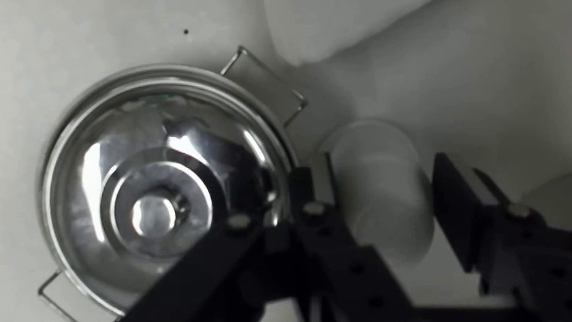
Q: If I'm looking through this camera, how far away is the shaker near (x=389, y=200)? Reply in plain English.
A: Roughly 0.150 m from the viewpoint.
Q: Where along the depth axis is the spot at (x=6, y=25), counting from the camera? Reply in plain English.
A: Estimated at 0.212 m.
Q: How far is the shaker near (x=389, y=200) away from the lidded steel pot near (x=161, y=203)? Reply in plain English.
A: That's roughly 0.077 m.
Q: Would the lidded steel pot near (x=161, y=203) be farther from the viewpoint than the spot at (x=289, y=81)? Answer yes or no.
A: no
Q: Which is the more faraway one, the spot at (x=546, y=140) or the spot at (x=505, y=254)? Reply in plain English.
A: The more distant is the spot at (x=546, y=140).
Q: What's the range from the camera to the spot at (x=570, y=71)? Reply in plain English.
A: About 0.205 m from the camera.
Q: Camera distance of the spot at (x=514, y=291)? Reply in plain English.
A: Looks like 0.107 m.
